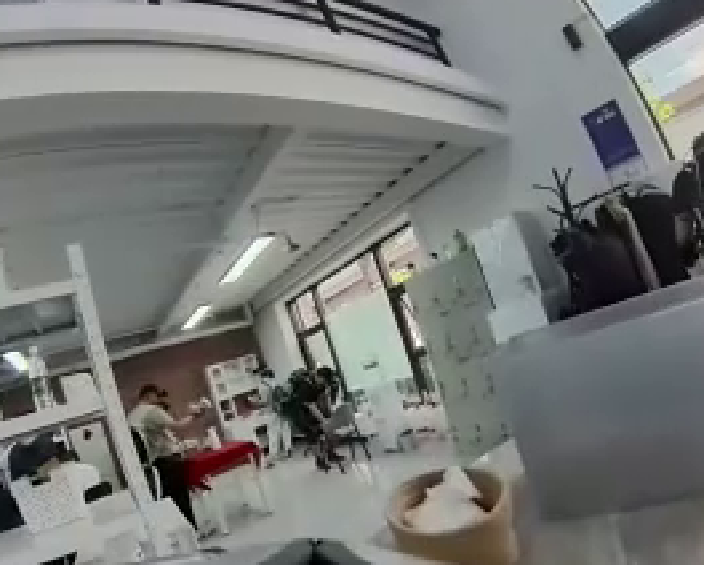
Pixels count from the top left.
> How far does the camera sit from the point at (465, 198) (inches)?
About 152.7in
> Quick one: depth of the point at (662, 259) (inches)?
About 93.8in
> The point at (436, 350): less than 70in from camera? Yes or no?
No
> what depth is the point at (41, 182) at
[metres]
About 2.132m
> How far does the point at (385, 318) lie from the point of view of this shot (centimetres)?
About 513.6cm
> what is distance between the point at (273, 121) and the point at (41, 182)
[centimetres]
About 152.3cm
